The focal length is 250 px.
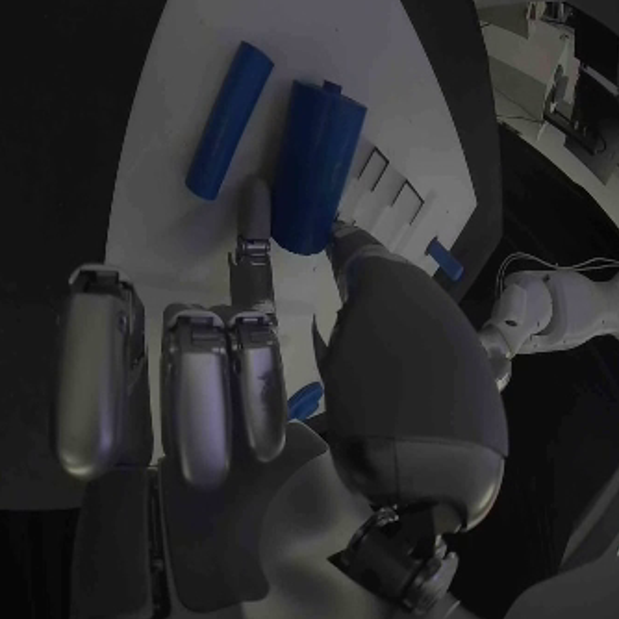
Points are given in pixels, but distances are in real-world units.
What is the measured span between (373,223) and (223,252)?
0.100 metres

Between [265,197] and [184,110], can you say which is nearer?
[184,110]

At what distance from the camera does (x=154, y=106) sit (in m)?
0.068

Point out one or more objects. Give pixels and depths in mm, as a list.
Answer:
- rod (227, 117): 75 mm
- thick cylinder (314, 169): 96 mm

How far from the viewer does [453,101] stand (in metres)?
0.159

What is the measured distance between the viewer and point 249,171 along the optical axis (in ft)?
0.352

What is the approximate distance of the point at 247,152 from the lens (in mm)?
101

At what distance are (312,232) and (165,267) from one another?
7.4 centimetres

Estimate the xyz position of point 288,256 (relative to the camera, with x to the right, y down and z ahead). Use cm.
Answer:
(-1.4, -2.7, 15.8)

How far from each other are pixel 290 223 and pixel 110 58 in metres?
0.093

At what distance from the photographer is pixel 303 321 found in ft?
0.651

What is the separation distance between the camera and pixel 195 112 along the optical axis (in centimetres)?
7.8

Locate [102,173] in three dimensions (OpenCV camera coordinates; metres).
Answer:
(-0.083, -0.043, 0.071)

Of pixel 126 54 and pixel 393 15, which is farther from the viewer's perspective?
pixel 393 15

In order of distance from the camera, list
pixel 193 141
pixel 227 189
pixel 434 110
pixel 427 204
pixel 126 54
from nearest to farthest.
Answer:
pixel 126 54 → pixel 193 141 → pixel 227 189 → pixel 434 110 → pixel 427 204

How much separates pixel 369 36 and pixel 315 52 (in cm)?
3.5

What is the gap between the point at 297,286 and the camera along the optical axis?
182 mm

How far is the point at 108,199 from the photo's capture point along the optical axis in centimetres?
7.8
